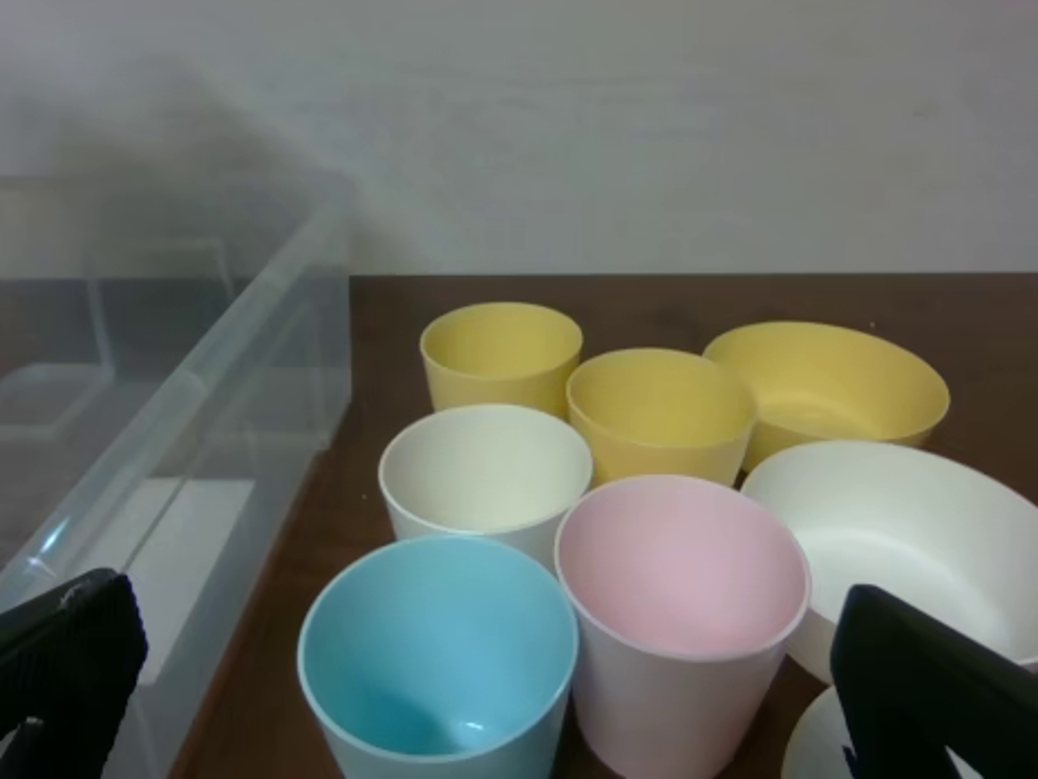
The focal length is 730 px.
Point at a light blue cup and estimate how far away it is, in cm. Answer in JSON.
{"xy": [441, 623], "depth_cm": 24.4}
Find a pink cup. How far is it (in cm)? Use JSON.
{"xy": [685, 576], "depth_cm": 26.0}
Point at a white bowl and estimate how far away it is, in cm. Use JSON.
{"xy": [909, 524], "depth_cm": 32.2}
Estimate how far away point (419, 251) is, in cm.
61.9
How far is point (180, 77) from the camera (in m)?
0.56
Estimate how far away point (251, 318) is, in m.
0.27
